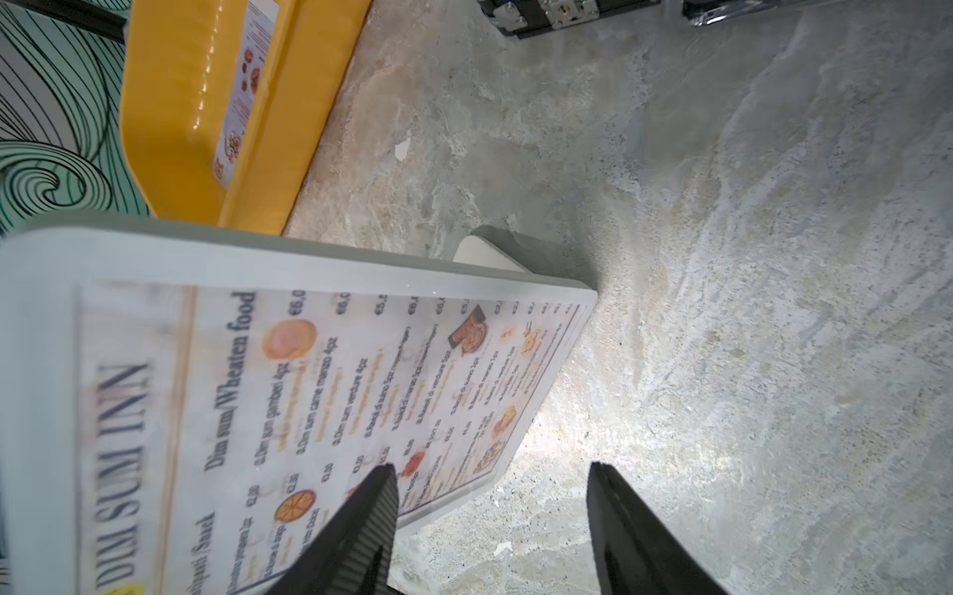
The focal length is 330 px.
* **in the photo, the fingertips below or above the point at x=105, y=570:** Above.
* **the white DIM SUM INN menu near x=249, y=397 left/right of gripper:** Left.
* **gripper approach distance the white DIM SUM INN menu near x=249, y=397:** 1 cm.
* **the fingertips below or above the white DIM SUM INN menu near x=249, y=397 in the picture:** Below.
